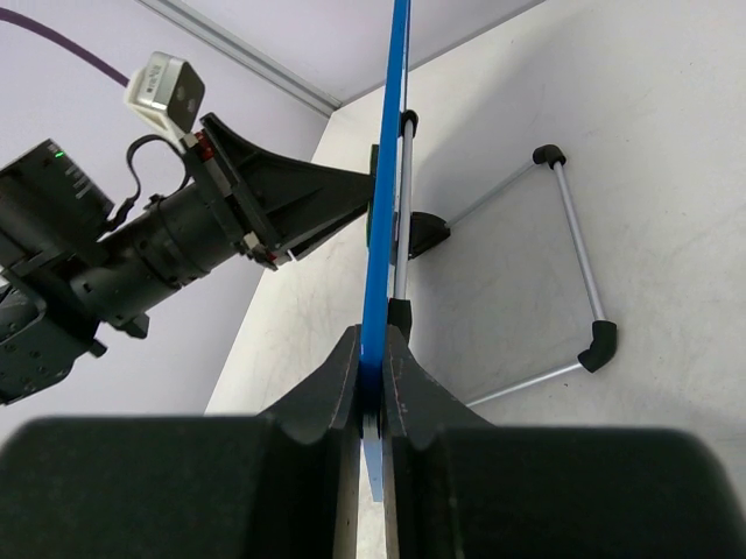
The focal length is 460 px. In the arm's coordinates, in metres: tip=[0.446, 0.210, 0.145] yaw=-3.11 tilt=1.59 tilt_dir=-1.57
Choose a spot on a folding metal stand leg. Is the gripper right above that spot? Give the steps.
Folding metal stand leg: at (602, 349)
Spot straight below the gripper: (601, 434)
Offset right in the picture ≈ 0.017 m
Offset up in the picture ≈ 0.034 m
Picture right, in the arm's axes = (cos(yaw), sin(yaw)) = (cos(-3.11), sin(-3.11)) = (-1.000, -0.032)
Picture up, in the arm's axes = (-sin(yaw), cos(yaw)) = (0.032, -1.000)
Move = offset right * picture right + offset up * picture up = 0.017 * (-1.000, -0.032) + 0.034 * (0.032, -1.000) = (-0.016, -0.035) m
Goal = tip + move = (0.446, 0.210) + (-0.016, -0.035) = (0.430, 0.175) m
Distance to move = sqrt((-0.016)^2 + (-0.035)^2) = 0.038 m
Lined up (within 0.02 m)? 0.038 >= 0.02, so no
